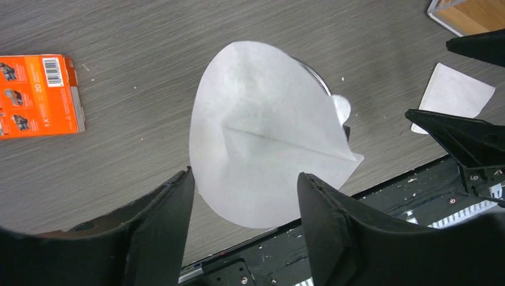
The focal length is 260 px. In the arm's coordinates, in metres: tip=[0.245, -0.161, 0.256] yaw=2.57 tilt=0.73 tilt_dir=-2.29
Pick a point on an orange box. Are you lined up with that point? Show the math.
Orange box: at (41, 109)
Going straight down, the gripper lands at: (244, 169)
Offset right in the image ≈ -0.240 m
Offset up in the image ≈ 0.033 m
Image right, in the arm's axes = (cos(yaw), sin(yaw)) = (cos(2.57), sin(2.57)) = (-0.841, 0.541)
Image up, in the arm's axes = (-sin(yaw), cos(yaw)) = (-0.541, -0.841)
Move = offset right × image right + offset up × image up = -0.240 × (-0.841, 0.541) + 0.033 × (-0.541, -0.841) = (0.184, -0.158) m
Goal = tip + move = (0.245, -0.161) + (0.184, -0.158) = (0.429, -0.319) m
Length of the move = √(0.184² + (-0.158)²) = 0.243 m
Lined up (within 0.02 m)? 0.243 ≥ 0.02, so no
